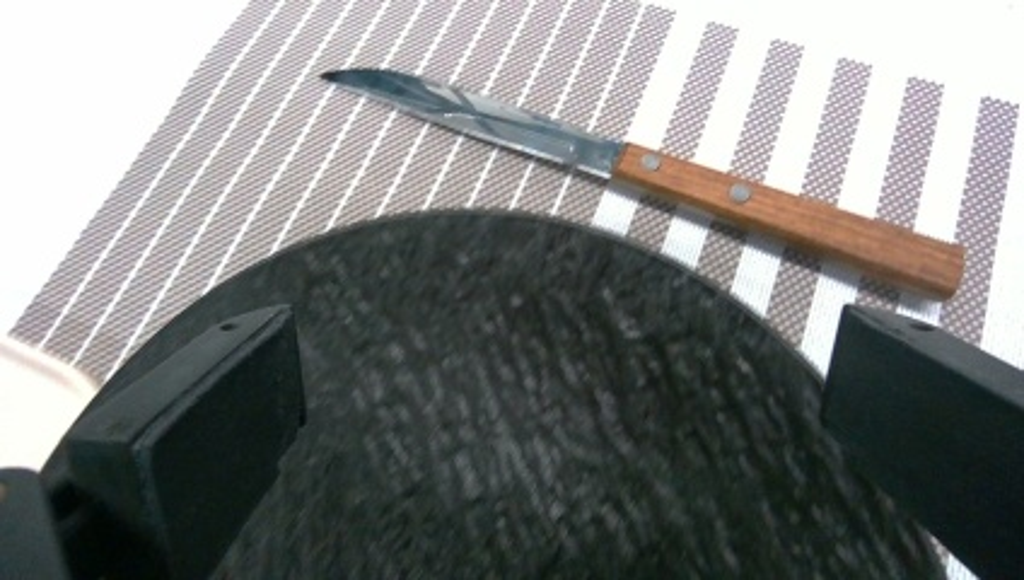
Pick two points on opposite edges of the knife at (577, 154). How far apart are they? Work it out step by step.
Physical span ≈ 20.4 cm
Endpoints: (325, 75), (960, 276)
Span in the image = √((960 − 325)² + (276 − 75)²) = 666 px
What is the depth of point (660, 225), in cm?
16.0
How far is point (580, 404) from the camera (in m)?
0.132
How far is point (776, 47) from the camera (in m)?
0.179
